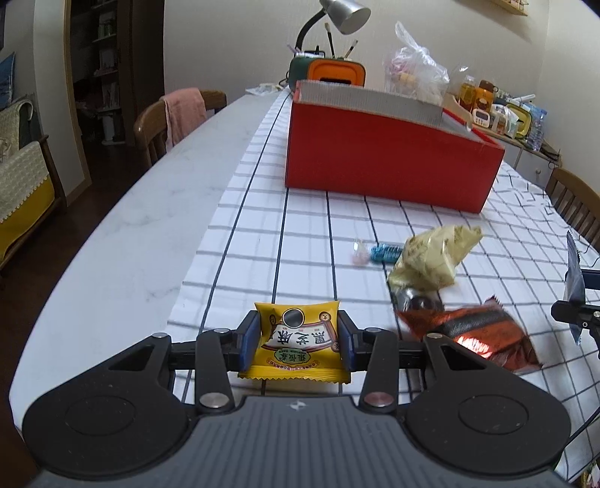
### Any idea how far the surface at (202, 164) is from the surface at (138, 79)? Use cm. Number only.
263.1

### Checking: how far is the surface at (390, 393) from my camera right now? Use cm. Number only.
6.0

### Need depth of the surface at (487, 65) from the camera. Use cm. Number only.
87.4

### When you look at this photo, can you tell me which of the two, the surface at (310, 247) or the surface at (490, 340), is positioned farther away from the camera that took it?
surface at (310, 247)

### Can you tell if the surface at (94, 295) is closer to the camera than the surface at (202, 164)?
yes

### What's the distance from my viewpoint to the surface at (138, 79)? Use cm. Number only.
201.9

### Determine the distance from the surface at (490, 340) to the surface at (487, 65). Use cm. Number only.
141.5

